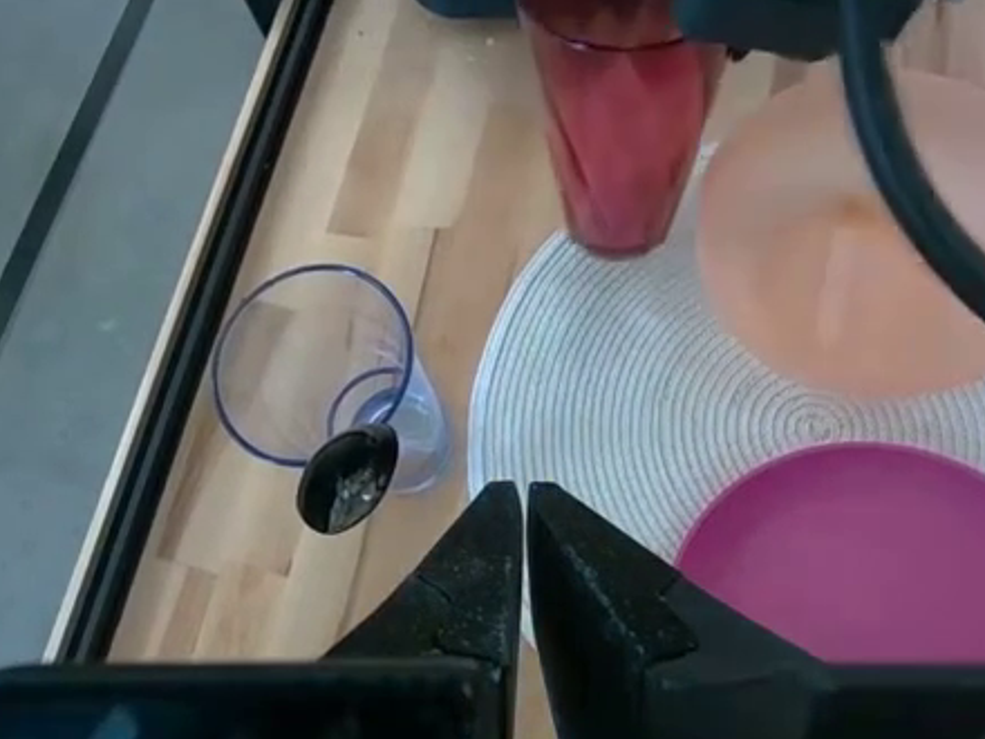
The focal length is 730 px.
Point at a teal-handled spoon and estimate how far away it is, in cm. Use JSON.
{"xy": [348, 478], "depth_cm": 25.0}
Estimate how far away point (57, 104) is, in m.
1.762
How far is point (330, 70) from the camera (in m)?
0.528
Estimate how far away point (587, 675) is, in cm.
7.5
